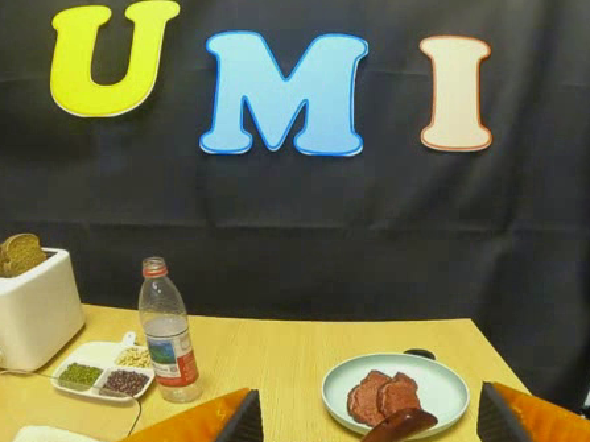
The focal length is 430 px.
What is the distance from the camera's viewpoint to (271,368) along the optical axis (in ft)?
2.021

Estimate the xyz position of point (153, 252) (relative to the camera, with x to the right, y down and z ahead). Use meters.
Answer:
(-0.327, 0.082, 0.941)

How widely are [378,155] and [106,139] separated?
2.019 ft

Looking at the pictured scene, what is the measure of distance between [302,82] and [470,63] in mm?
374

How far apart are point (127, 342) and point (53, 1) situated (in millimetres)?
919

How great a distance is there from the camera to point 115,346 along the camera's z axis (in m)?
0.642

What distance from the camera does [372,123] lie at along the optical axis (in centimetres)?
86.1

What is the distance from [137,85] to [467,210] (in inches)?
31.42

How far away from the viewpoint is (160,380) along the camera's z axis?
51.6cm

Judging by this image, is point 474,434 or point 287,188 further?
point 287,188

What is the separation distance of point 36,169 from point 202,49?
520mm

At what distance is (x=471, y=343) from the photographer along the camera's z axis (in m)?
0.648

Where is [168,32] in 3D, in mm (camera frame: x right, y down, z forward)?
(-303, -473, 844)

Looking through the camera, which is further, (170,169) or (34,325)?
(170,169)

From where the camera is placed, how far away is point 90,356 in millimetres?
603

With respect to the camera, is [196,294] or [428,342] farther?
[196,294]

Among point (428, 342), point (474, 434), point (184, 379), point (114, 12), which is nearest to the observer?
point (474, 434)

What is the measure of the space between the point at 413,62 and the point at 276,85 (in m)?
0.301

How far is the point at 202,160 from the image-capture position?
2.943 ft

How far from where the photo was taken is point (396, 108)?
85.2cm

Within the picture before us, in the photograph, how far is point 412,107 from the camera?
0.849 metres

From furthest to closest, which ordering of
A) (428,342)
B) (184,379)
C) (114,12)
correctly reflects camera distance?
1. (114,12)
2. (428,342)
3. (184,379)

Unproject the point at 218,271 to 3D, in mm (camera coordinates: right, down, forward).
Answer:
(-173, 126, 935)
